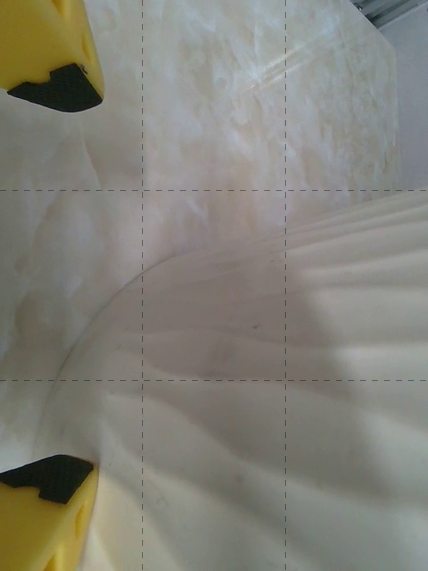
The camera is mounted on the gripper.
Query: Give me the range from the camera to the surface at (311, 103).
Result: 0.288m
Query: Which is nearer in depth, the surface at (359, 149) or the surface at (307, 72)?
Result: the surface at (307, 72)
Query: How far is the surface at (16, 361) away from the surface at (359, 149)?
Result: 0.340m
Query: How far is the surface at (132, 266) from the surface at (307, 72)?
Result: 0.230m
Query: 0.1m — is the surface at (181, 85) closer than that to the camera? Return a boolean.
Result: false
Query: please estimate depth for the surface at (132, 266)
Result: 0.174m
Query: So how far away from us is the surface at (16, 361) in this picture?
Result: 0.138m
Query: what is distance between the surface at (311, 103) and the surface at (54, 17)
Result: 0.267m
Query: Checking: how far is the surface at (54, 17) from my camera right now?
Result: 0.065m
